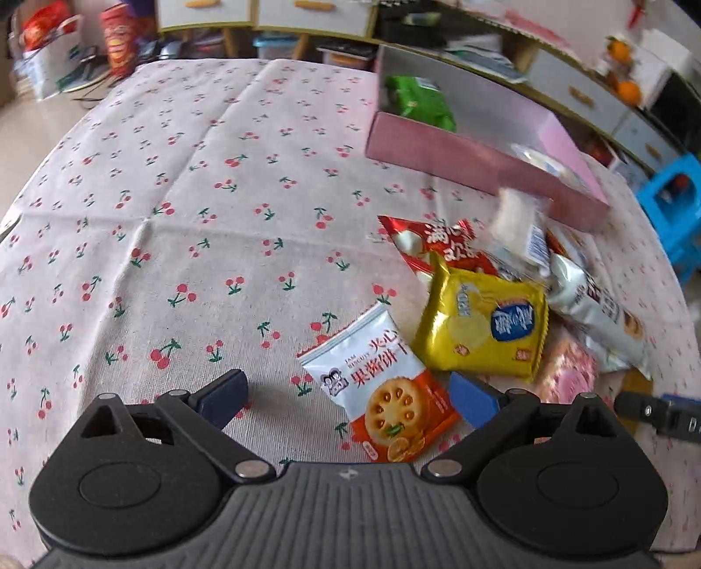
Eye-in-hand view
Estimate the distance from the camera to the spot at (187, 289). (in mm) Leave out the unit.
167
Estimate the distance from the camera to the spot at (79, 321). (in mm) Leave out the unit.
144
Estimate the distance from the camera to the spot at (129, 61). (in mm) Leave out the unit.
808
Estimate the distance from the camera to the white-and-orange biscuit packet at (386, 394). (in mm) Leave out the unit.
144
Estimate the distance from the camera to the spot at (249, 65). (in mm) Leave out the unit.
316
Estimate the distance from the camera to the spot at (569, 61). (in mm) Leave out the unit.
669
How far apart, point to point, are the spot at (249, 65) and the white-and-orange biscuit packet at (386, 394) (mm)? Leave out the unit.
399
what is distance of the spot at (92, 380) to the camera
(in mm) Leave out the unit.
130
